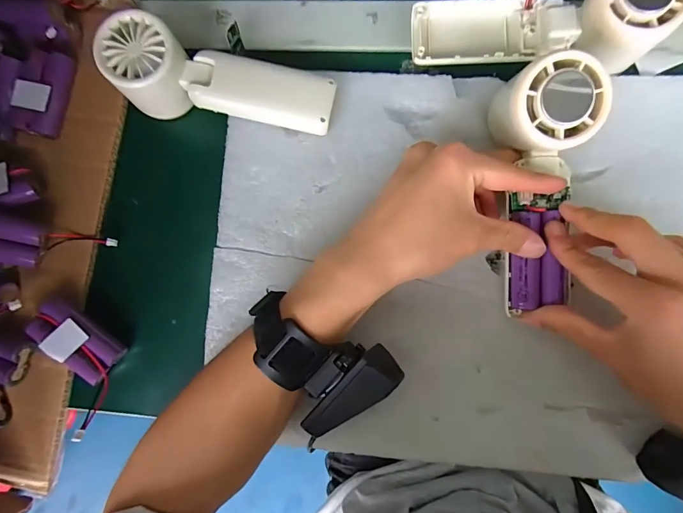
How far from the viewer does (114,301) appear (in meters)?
0.305

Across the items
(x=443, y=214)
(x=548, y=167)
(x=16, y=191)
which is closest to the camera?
(x=443, y=214)

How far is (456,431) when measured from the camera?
27.4 centimetres

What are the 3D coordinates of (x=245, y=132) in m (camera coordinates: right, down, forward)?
(-0.074, -0.096, 0.298)

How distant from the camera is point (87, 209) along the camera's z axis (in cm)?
33.1

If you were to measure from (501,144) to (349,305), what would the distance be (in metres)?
0.161

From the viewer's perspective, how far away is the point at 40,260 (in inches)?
11.68

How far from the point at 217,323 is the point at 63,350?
11.3 centimetres

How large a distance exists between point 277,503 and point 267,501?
1.09 inches

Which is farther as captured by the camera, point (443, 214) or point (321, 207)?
point (321, 207)

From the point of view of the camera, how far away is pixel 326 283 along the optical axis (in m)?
0.226

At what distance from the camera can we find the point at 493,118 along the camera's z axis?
279 millimetres

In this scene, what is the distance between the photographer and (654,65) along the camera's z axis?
0.942ft

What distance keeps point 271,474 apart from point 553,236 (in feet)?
3.418

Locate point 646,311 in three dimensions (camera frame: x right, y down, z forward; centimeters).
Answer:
(15.9, 2.9, 20.3)

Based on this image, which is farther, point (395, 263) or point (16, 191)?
point (16, 191)

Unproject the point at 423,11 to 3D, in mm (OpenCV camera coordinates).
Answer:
(58, -173, 275)

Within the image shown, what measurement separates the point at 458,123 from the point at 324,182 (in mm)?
108

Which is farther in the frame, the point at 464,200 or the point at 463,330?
the point at 463,330

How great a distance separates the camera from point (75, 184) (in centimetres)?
32.9

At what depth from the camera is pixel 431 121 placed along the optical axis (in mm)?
291

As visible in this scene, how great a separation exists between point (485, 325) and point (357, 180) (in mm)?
141

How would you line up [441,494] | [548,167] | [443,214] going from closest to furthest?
[443,214], [548,167], [441,494]
